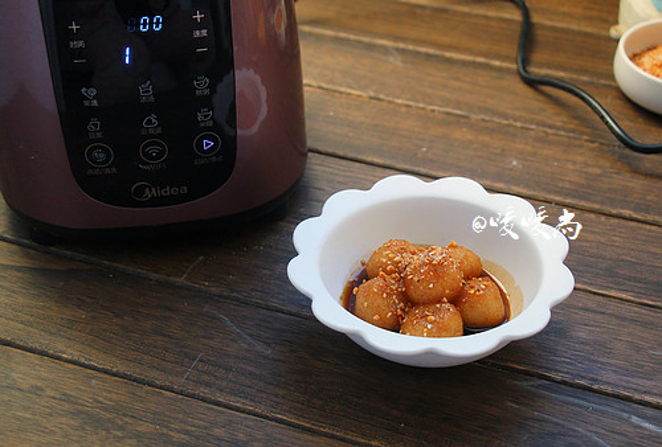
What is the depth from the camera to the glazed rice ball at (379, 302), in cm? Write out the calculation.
Edges: (381, 273), (381, 328)
Physical size across the view ≈ 3.4 cm
Apparent size = 328 − 273 = 55 px
Focal length ≈ 760 px
Distance from the camera = focal length × physical size / apparent size = 760 × 3.4 / 55 = 47.0 cm
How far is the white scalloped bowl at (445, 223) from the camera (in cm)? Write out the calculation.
Edges: (286, 276), (574, 276)
Physical size across the view ≈ 19.1 cm
Apparent size = 574 − 286 = 288 px
Distance from the camera = focal length × physical size / apparent size = 760 × 19.1 / 288 = 50.4 cm
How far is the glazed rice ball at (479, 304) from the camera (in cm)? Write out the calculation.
Edges: (486, 274), (486, 328)
Physical size across the view ≈ 3.4 cm
Apparent size = 328 − 274 = 54 px
Distance from the camera = focal length × physical size / apparent size = 760 × 3.4 / 54 = 47.9 cm
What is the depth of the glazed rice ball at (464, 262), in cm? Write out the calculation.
Edges: (453, 241), (474, 277)
Physical size across the view ≈ 2.7 cm
Apparent size = √((474 − 453)² + (277 − 241)²) = 42 px
Distance from the camera = focal length × physical size / apparent size = 760 × 2.7 / 42 = 48.9 cm
